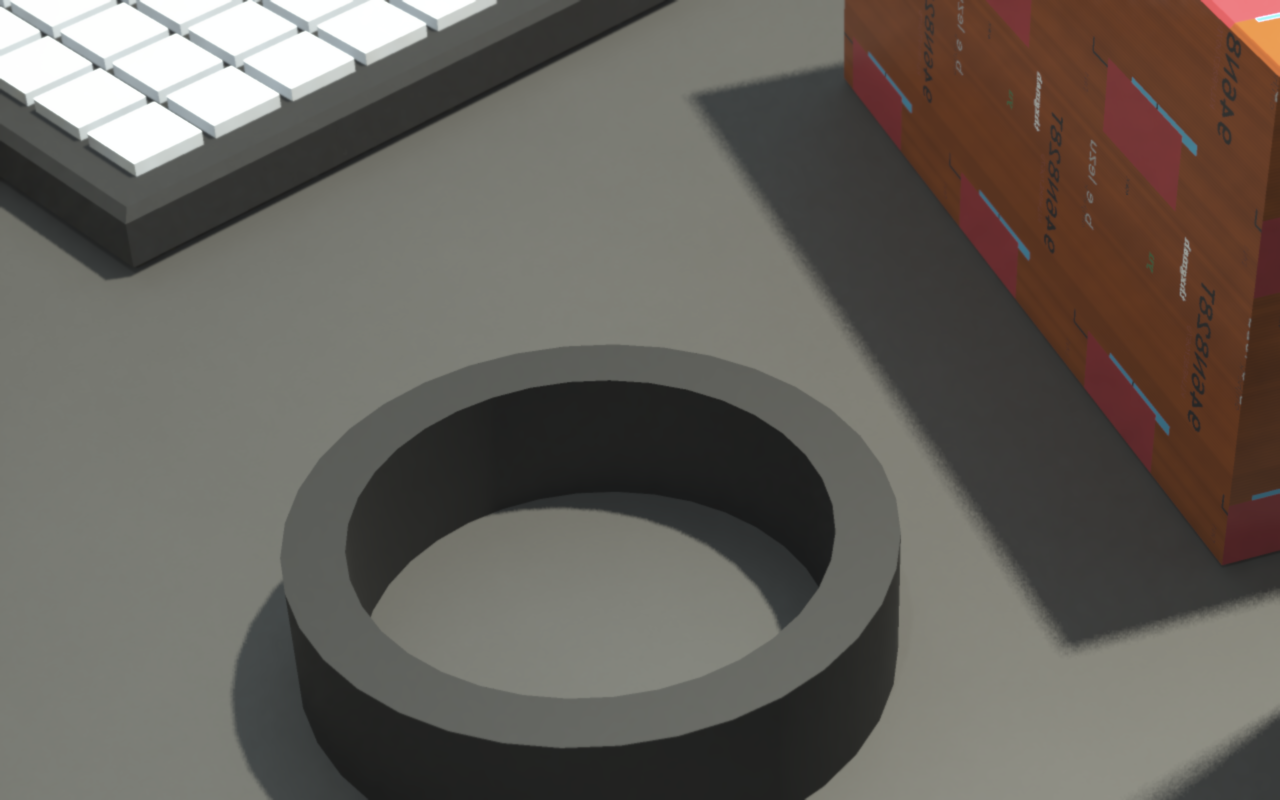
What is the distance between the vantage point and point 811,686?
39.8cm

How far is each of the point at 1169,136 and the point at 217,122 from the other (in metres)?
0.199

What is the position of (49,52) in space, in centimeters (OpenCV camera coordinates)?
(-12.1, -7.1, 56.4)

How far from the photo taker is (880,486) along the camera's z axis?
0.431 metres

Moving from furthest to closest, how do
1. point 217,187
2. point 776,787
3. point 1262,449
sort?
point 217,187 > point 1262,449 > point 776,787

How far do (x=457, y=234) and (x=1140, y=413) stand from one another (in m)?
0.143

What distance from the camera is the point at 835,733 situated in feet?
1.344

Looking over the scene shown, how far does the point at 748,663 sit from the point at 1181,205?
103 millimetres

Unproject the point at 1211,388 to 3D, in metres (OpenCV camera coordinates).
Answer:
(0.091, -0.002, 0.437)

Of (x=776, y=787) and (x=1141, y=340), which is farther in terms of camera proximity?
(x=1141, y=340)

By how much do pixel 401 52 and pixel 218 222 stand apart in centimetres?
5.6

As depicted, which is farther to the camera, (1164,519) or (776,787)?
(1164,519)

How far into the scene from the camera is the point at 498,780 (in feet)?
1.294

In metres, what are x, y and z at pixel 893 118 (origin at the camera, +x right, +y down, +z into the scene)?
(0.051, -0.056, 0.551)

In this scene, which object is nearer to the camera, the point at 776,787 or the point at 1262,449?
the point at 776,787

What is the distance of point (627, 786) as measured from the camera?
39.3 cm

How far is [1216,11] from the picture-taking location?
407 millimetres

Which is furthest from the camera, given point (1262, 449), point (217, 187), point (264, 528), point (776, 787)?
point (217, 187)

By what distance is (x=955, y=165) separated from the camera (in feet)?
1.718

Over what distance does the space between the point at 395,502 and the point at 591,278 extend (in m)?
0.089

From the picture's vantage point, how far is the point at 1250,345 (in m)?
0.421

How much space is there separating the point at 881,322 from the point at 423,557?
102 mm

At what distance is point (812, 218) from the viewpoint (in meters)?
0.535
